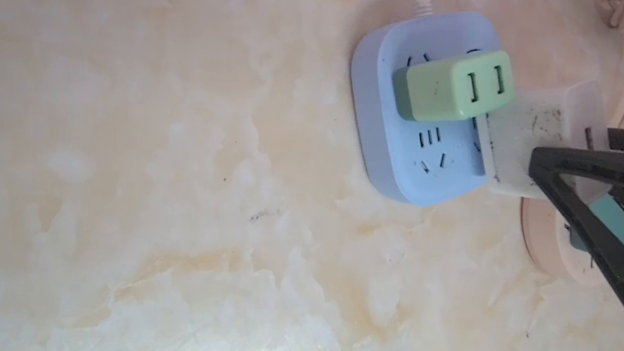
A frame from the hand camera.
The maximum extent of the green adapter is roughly 6cm.
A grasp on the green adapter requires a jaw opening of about 3cm.
